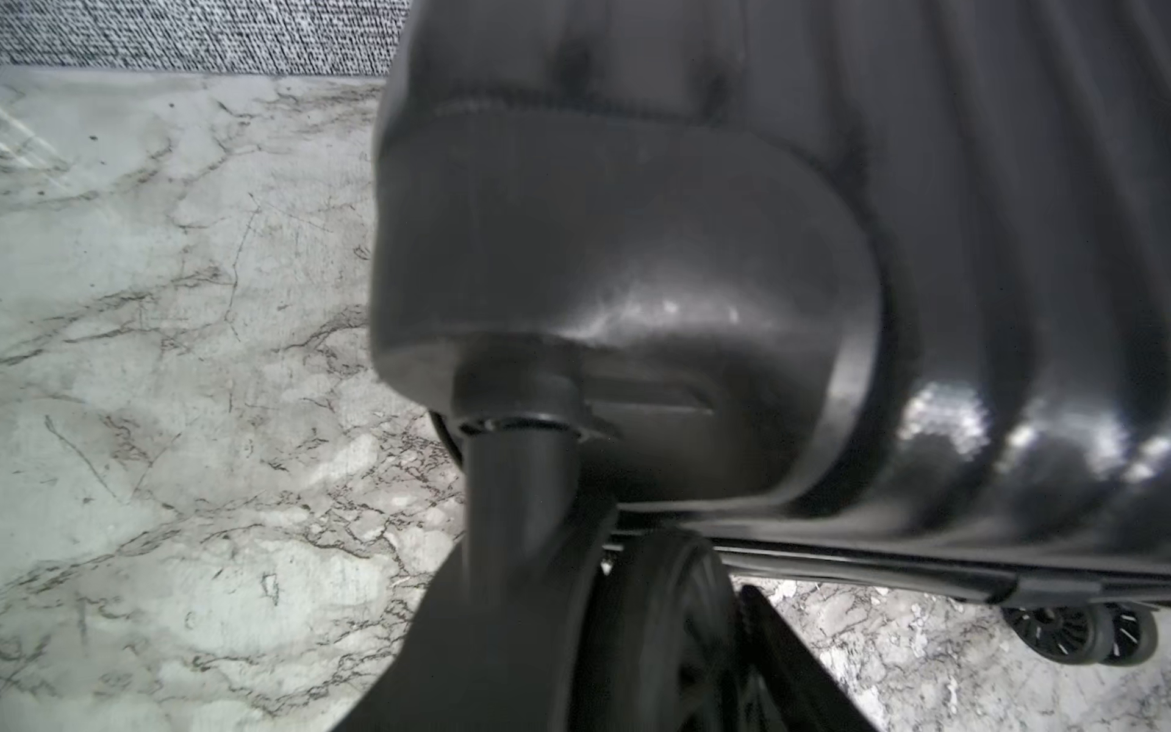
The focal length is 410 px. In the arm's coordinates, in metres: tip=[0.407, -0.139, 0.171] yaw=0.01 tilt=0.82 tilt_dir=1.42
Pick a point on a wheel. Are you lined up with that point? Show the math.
Wheel: pixel (1067, 634)
Going straight down, the gripper lands at: (554, 557)
Offset right in the image: about 0.304 m
Offset up in the image: about -0.042 m
Image right, in the arm's axes = (cos(yaw), sin(yaw)) = (cos(0.01), sin(0.01)) = (1.000, 0.010)
Image up, in the arm's axes = (-sin(yaw), cos(yaw)) = (-0.010, 1.000)
Move = offset right * image right + offset up * image up = 0.304 * (1.000, 0.010) + (-0.042) * (-0.010, 1.000) = (0.304, -0.039) m
Target = tip + move = (0.407, -0.139) + (0.304, -0.039) = (0.711, -0.178) m
Distance to move = sqrt(0.304^2 + (-0.039)^2) = 0.306 m
Lined up (within 0.02 m)? 0.306 >= 0.02, so no
